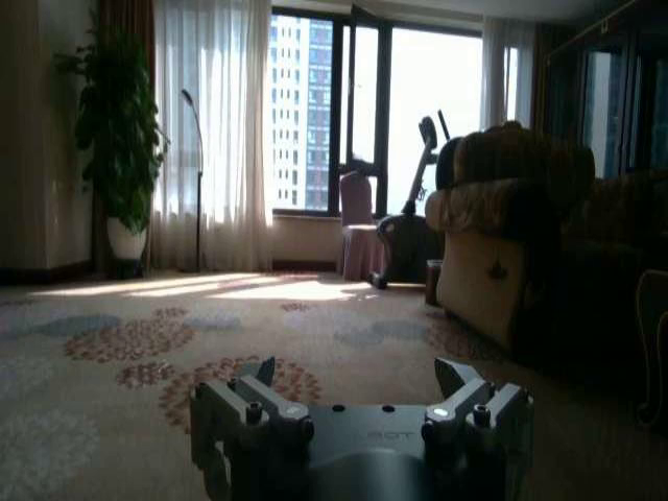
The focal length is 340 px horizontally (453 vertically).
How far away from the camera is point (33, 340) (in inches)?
63.13

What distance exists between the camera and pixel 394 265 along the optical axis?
3314mm

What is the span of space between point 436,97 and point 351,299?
256.9cm

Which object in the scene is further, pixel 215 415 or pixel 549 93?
pixel 549 93

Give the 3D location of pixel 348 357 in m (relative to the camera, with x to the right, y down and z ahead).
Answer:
(0.045, 0.375, 1.610)

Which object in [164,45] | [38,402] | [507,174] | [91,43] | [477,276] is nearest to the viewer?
[38,402]

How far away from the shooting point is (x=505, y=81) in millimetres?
4128

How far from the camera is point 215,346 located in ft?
5.43

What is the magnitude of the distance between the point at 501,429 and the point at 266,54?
411.1cm

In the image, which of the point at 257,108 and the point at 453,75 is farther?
the point at 453,75

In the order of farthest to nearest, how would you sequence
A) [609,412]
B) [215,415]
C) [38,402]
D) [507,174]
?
[507,174] → [609,412] → [38,402] → [215,415]

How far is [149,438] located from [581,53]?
4539 millimetres

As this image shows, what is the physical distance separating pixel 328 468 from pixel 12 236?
141.38 inches

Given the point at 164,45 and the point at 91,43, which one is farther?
the point at 164,45

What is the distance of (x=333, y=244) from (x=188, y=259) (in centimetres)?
162.6

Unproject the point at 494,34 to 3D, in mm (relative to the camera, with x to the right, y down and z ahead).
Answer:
(1870, -1955, 4054)

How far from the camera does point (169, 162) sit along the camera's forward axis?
12.039 ft

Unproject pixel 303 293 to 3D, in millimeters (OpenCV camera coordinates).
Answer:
(-294, 259, 2825)

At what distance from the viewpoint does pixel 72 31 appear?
9.846 feet

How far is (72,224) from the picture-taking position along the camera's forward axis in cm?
298.4

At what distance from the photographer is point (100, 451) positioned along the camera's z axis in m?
0.92

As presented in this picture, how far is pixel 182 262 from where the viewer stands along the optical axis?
12.151 ft

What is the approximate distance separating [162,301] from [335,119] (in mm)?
2613
